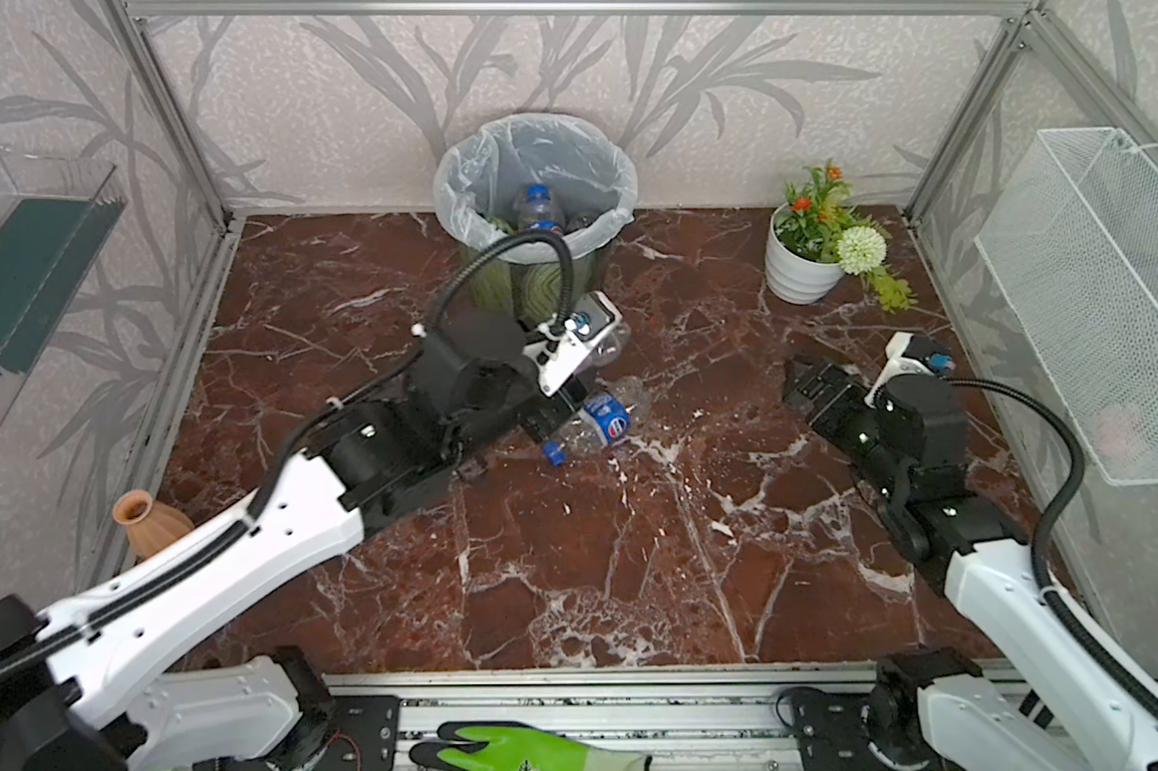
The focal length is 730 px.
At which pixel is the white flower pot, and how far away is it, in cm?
(797, 278), 105.3 cm
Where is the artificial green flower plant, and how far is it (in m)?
(820, 216), 1.009 m
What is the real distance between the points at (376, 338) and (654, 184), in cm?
51.7
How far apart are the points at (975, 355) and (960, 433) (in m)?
0.58
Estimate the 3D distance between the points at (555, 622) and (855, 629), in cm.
33.6
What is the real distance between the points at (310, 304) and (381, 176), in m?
0.24
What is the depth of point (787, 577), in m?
0.86
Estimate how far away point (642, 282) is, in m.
1.14
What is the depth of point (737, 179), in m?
1.24
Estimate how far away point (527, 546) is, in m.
0.88
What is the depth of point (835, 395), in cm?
74.3
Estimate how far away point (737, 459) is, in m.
0.95
